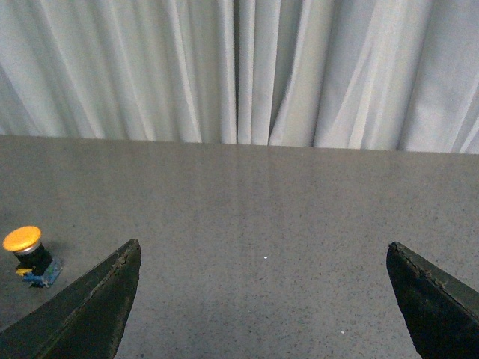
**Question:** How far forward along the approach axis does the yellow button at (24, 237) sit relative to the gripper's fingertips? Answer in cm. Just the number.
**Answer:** 19.1

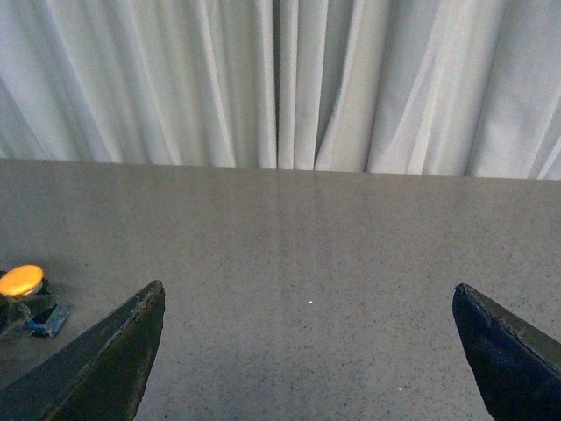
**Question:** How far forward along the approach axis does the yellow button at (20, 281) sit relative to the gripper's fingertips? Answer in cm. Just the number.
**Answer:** 18.7

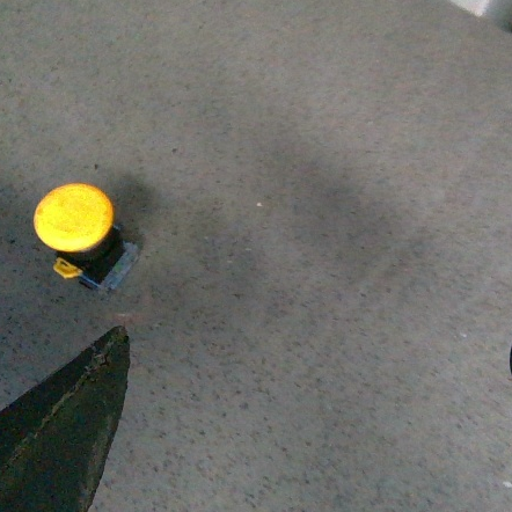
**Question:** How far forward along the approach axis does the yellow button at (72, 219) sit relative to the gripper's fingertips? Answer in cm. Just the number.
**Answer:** 11.3

